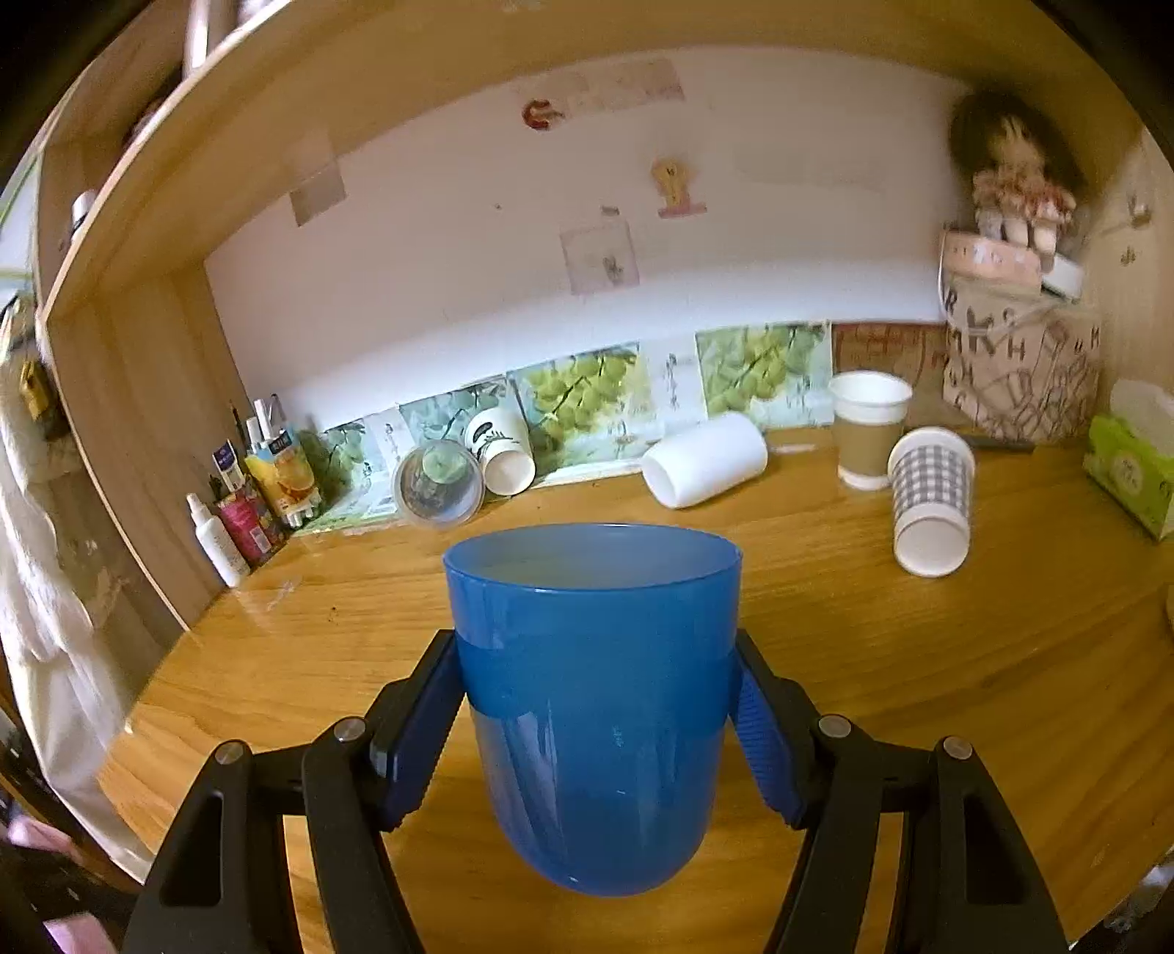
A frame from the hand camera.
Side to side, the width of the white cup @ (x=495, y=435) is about 5.6 centimeters.
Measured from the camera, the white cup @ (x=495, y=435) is 44.4 centimeters away.
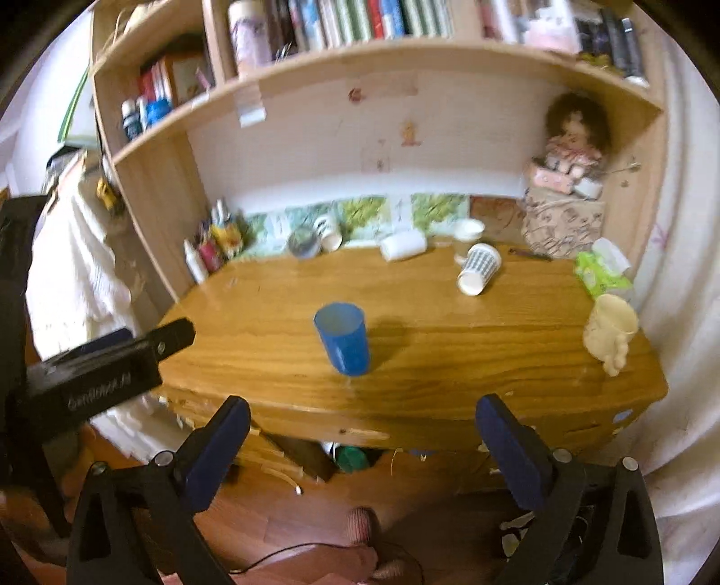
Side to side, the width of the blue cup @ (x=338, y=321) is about 5.9 centimeters.
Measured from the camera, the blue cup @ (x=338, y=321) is 35.9 centimeters away.
